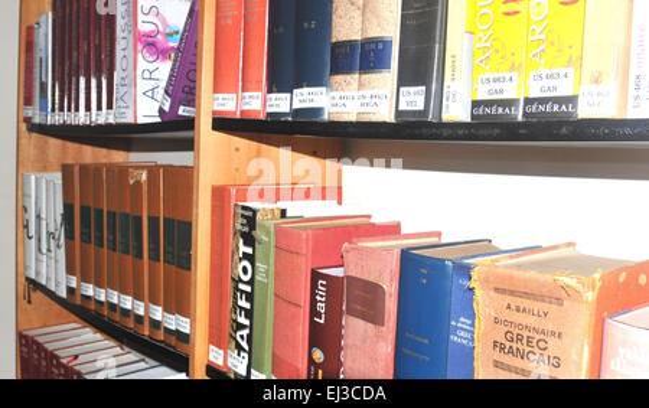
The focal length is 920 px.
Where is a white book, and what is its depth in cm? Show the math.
Position in the image: (59, 242)
Edges: (58, 180), (62, 297)
Apparent size = √((62 - 58)² + (297 - 180)²) = 117 px
Real size ≈ 25.0 cm
Distance = focal length · real size / apparent size = 920 · 25.0 / 117 = 196.6 cm
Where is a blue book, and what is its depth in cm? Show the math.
Position in the image: (439, 310)
Edges: (424, 378), (452, 244)
Apparent size = √((452 - 424)² + (378 - 244)²) = 137 px
Real size ≈ 18.6 cm
Distance = focal length · real size / apparent size = 920 · 18.6 / 137 = 124.9 cm
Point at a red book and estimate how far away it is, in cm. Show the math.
Position in the image: (225, 251)
Edges: (209, 364), (268, 186)
Apparent size = √((268 - 209)² + (364 - 186)²) = 188 px
Real size ≈ 31.2 cm
Distance = focal length · real size / apparent size = 920 · 31.2 / 188 = 152.7 cm
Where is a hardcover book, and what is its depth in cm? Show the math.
Position in the image: (374, 302)
Edges: (361, 378), (385, 237)
Apparent size = √((385 - 361)² + (378 - 237)²) = 143 px
Real size ≈ 20.6 cm
Distance = focal length · real size / apparent size = 920 · 20.6 / 143 = 132.5 cm
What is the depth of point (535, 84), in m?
1.16
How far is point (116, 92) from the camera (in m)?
1.73
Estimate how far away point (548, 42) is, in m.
1.15
